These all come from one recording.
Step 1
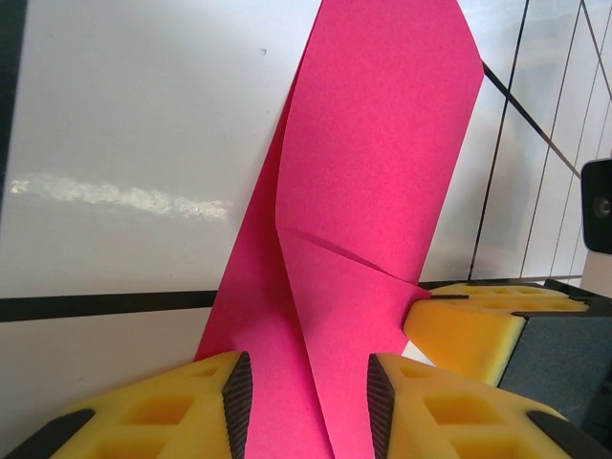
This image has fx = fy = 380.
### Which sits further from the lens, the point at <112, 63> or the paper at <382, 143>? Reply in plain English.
The paper at <382, 143> is the farther one.

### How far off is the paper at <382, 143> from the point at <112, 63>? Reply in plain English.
My estimate is 8.3cm.

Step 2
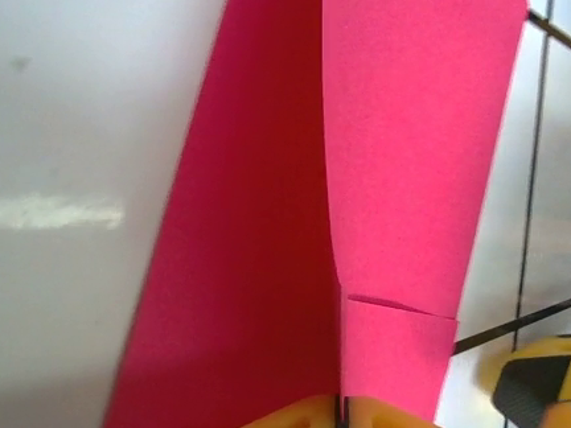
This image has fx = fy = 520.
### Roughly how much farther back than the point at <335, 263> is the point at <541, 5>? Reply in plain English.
Around 5.5cm deeper.

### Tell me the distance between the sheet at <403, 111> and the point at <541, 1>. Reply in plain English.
8.2cm

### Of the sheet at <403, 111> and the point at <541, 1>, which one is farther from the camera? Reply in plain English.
It's the point at <541, 1>.

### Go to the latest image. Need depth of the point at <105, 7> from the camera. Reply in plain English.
7.1cm or so.

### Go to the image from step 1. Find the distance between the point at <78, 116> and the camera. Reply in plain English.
The camera is 6.2cm from the point at <78, 116>.

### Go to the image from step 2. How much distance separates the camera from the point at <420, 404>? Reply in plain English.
Approximately 13.3cm.

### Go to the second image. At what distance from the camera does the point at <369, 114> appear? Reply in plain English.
Close to 10.9cm.

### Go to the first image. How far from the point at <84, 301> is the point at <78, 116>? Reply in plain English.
Around 3.2cm, point to point.

